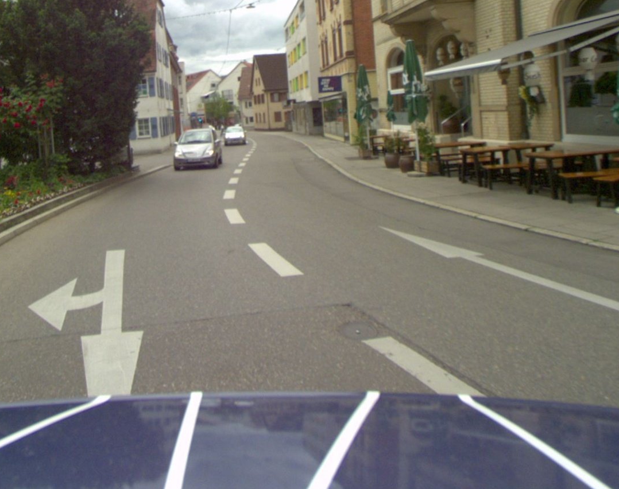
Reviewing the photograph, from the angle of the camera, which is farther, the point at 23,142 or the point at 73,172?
the point at 73,172

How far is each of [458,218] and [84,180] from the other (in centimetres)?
981

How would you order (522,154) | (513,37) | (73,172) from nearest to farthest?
(522,154), (513,37), (73,172)

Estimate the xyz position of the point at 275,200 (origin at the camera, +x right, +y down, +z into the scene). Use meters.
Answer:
(-0.85, -0.98, 11.80)

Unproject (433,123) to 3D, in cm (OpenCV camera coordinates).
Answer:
(364, -375, 1681)

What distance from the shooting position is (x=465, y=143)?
585 inches

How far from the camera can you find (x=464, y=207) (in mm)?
10310

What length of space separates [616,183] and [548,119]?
9.90 ft

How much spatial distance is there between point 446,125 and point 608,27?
7.12 metres

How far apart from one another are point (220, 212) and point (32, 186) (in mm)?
4852

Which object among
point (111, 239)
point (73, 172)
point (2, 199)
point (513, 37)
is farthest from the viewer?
point (73, 172)

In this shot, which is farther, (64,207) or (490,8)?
(490,8)

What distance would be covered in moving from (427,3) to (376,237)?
26.3ft

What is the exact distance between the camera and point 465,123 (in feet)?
55.4

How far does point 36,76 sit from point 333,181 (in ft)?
28.6

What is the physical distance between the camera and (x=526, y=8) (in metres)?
12.2

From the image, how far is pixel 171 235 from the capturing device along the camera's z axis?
8.25 meters

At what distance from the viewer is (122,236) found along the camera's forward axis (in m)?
8.22

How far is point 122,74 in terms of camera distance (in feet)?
41.6

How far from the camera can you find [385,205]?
11.1 meters

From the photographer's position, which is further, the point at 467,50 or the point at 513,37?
the point at 467,50

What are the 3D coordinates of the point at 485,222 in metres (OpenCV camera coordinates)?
(2.61, -0.42, 9.07)

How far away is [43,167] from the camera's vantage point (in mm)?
12560
